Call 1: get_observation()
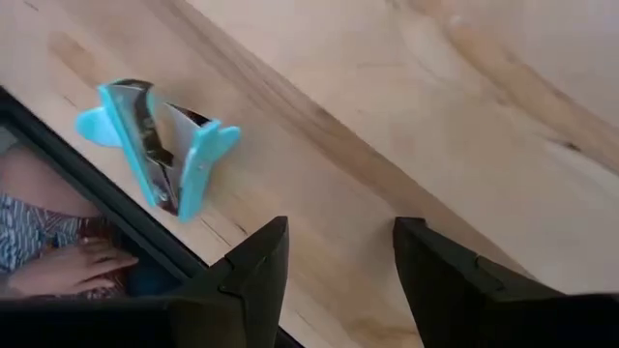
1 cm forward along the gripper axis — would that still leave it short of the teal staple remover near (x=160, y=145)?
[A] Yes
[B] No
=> A
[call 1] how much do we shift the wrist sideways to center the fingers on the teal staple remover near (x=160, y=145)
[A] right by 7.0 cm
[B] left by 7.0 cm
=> B
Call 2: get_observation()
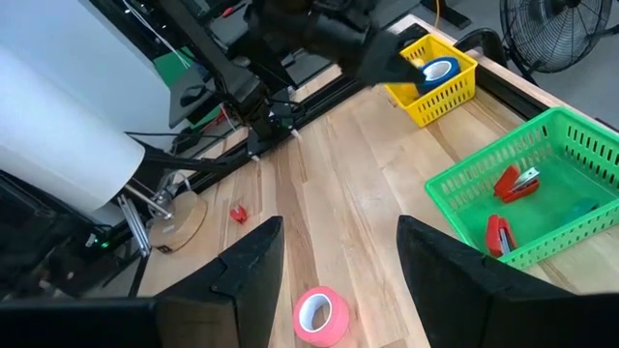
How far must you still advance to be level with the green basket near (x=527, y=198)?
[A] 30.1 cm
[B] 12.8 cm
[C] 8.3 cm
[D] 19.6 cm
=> D
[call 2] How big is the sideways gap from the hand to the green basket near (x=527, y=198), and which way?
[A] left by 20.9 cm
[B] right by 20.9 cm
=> B
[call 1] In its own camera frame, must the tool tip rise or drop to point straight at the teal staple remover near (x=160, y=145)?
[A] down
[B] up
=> B
